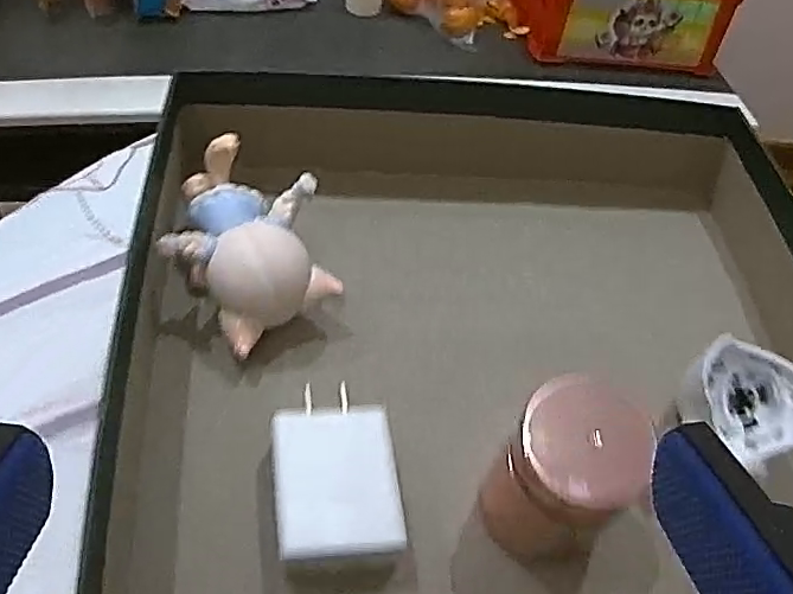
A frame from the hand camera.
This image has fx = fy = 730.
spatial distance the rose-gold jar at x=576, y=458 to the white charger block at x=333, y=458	0.077 m
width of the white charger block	0.039 m
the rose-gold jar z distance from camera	0.200 m
